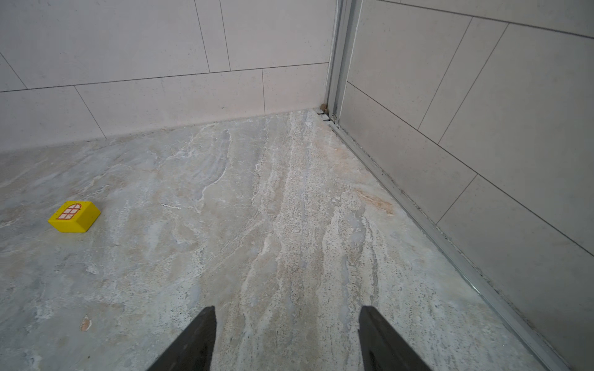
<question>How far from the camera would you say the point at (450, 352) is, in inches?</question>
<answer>6.5 inches.</answer>
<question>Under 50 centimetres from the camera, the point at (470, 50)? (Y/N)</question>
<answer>Y.</answer>
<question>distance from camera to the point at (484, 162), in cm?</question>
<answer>23.1 centimetres.</answer>
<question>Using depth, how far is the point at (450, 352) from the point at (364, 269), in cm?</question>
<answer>8.5 centimetres.</answer>
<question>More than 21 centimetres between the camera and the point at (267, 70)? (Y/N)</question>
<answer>Y.</answer>
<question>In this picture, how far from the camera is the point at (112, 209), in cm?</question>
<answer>26.2 centimetres.</answer>
